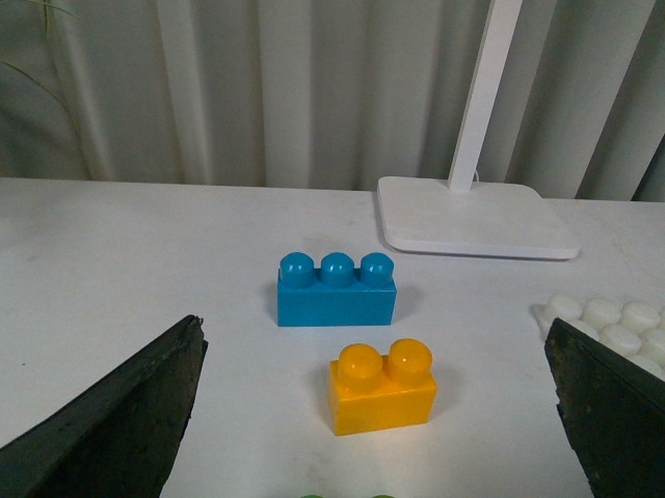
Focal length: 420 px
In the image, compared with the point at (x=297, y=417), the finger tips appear higher.
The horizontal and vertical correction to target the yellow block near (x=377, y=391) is 1.7 cm to the right and 13.0 cm down.
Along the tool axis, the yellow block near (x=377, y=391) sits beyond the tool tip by 9.6 cm.
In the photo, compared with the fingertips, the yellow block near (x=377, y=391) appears lower.
